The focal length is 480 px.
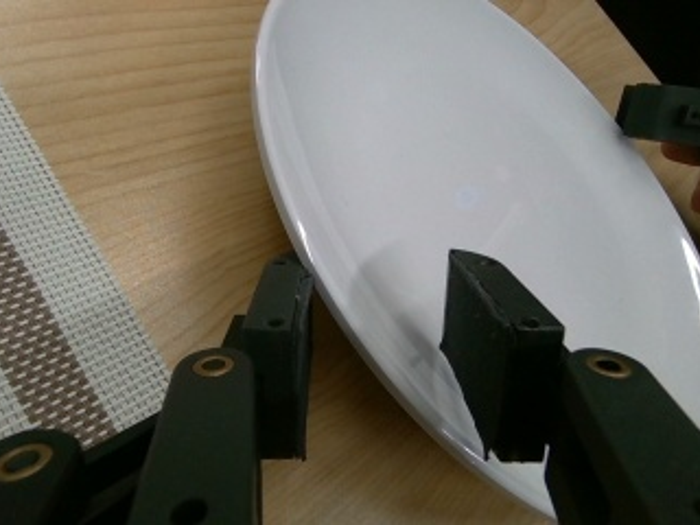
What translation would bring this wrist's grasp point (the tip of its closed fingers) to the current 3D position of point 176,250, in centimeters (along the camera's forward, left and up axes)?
(0.2, 5.0, 1.0)

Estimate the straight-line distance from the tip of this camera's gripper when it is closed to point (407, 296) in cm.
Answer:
1.4

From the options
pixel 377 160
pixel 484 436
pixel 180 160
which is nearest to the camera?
pixel 484 436

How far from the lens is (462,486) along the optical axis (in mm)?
131

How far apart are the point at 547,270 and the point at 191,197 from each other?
0.434 ft

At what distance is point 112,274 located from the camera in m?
0.105

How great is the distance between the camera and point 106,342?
0.321 ft

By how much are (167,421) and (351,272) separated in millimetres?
58

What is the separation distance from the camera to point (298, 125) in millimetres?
116

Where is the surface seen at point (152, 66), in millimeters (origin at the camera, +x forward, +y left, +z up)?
(136, 57, 57)

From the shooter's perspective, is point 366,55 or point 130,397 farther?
point 366,55

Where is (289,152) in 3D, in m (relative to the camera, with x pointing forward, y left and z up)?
(0.105, 0.013, 0.025)

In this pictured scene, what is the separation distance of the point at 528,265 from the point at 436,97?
74 mm

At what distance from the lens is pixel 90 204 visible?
0.109m

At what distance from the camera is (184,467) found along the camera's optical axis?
0.049 meters

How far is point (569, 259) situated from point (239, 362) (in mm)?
165

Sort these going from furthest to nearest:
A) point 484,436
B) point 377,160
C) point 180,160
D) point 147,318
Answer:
point 377,160 > point 180,160 > point 147,318 > point 484,436

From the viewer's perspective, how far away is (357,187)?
0.134 metres

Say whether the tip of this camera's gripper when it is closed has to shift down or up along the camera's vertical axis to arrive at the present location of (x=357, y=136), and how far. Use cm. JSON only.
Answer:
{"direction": "up", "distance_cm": 4.6}

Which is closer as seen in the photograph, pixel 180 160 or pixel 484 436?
pixel 484 436

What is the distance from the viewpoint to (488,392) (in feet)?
0.257

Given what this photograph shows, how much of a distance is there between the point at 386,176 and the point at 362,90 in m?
0.032

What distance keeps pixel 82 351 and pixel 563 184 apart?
0.656 feet

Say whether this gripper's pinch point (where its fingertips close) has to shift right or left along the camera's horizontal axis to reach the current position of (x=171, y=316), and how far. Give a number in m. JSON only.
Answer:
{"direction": "left", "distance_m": 0.048}

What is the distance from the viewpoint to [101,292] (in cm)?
10.2

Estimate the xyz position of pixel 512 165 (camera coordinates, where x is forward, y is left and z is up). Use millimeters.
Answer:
(201, -68, 41)

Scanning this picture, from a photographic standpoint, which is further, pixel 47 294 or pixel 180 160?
pixel 180 160
